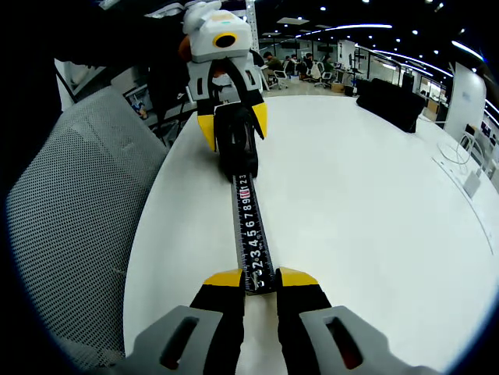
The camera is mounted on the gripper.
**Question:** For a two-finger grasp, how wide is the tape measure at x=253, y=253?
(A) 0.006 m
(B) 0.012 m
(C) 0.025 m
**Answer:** C

